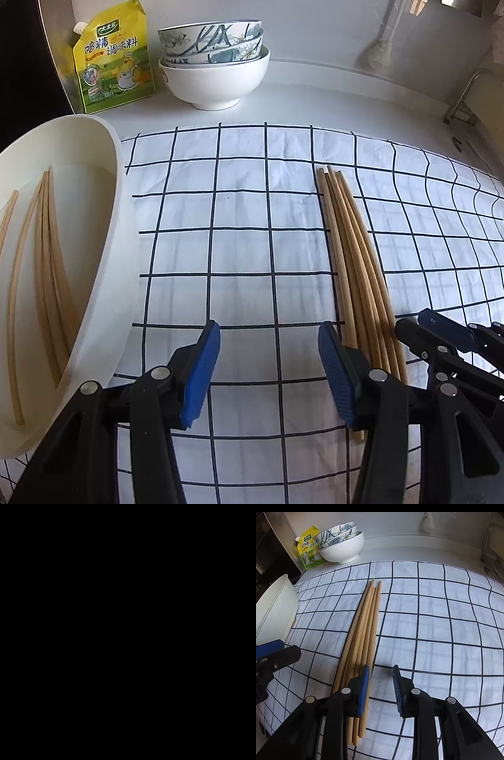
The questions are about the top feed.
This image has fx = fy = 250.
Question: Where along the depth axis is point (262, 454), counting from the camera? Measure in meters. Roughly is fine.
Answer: roughly 0.12 m

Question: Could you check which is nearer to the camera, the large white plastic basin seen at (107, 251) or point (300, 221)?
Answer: the large white plastic basin seen at (107, 251)

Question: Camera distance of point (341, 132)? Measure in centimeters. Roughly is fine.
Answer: roughly 23 cm

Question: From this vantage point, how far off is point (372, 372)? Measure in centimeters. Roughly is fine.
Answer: roughly 7 cm

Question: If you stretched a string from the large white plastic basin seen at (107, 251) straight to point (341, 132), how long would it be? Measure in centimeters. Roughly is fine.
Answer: roughly 24 cm

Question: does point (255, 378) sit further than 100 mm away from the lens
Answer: yes

